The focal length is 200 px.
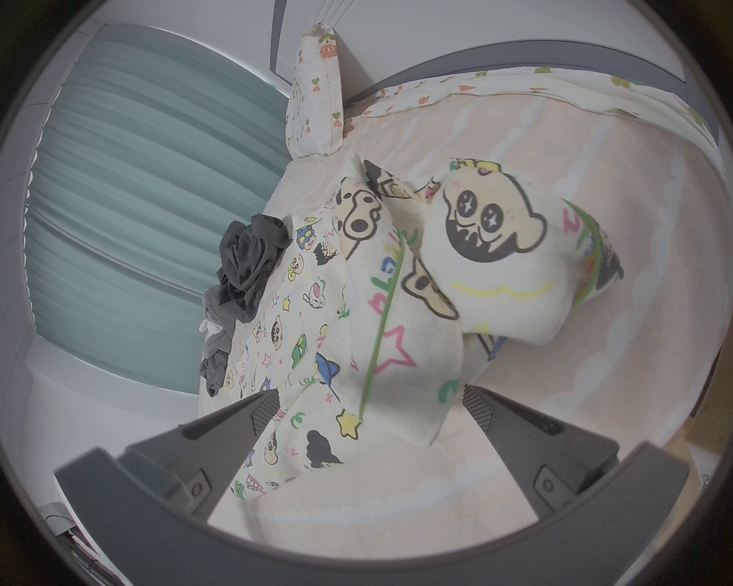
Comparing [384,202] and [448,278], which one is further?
[384,202]

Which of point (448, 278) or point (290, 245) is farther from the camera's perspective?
point (290, 245)

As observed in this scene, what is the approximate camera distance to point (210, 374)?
0.490 meters

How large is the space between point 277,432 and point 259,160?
159.3 cm

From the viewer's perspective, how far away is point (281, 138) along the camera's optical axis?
112.6 cm

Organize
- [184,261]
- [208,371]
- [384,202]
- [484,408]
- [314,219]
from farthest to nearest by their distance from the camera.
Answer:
1. [184,261]
2. [208,371]
3. [314,219]
4. [384,202]
5. [484,408]

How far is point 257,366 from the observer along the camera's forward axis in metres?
0.313

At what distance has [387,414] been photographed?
8.6 cm

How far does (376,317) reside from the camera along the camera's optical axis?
85 mm

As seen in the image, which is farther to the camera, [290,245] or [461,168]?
[290,245]

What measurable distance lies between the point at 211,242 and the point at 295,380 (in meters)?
1.616

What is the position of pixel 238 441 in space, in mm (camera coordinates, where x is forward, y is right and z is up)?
(54, -47, -55)

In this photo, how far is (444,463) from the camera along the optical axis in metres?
0.088

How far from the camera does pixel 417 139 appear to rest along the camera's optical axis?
0.220 metres

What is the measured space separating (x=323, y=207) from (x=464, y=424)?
0.363 m

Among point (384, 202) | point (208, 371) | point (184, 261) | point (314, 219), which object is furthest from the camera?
point (184, 261)

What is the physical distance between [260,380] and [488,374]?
0.331 meters

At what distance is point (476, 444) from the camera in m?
0.083

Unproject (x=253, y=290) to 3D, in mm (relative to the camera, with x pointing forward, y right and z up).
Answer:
(425, -263, 7)

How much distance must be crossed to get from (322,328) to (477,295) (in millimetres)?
173

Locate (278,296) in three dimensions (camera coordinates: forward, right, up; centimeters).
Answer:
(31.6, -14.7, -0.6)

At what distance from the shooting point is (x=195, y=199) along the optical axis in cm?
102.4
